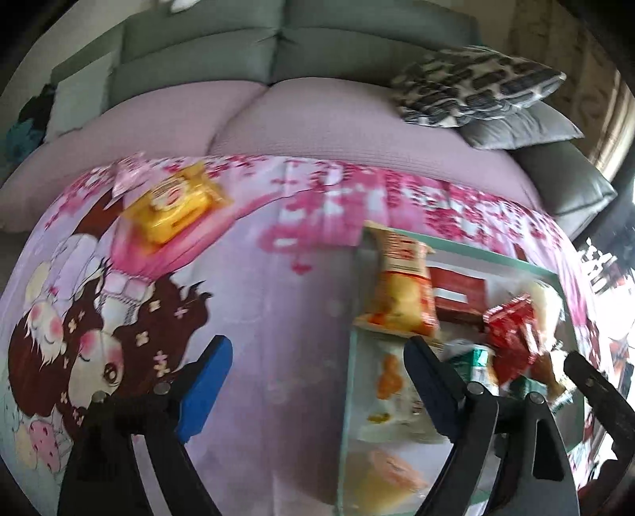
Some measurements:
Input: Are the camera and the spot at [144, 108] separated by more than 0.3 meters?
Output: yes
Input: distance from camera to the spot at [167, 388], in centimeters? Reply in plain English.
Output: The camera sees the spot at [167, 388] at a depth of 6.6 centimeters.
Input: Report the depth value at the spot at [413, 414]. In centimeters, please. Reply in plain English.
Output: The estimated depth of the spot at [413, 414] from the camera is 13.5 centimeters.
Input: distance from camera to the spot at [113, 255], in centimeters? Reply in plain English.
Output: In this image, the depth of the spot at [113, 255] is roughly 19.2 centimeters.
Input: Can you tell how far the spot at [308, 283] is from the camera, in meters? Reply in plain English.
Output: The range from the camera to the spot at [308, 283] is 0.205 meters.
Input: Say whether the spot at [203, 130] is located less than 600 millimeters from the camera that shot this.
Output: yes
